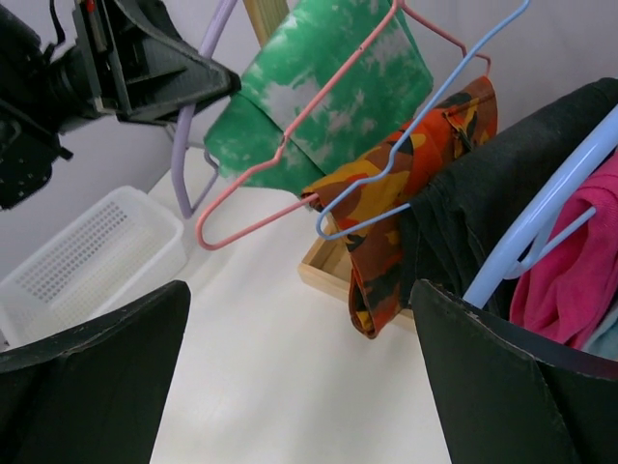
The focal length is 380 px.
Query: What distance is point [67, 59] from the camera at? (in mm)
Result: 297mm.
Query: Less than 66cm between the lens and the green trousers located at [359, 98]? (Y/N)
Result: Y.
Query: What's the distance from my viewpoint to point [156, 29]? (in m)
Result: 0.275m.
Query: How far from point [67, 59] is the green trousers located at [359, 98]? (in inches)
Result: 10.1in.
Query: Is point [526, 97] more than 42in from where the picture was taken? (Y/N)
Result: N.
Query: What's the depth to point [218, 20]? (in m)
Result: 0.268m.
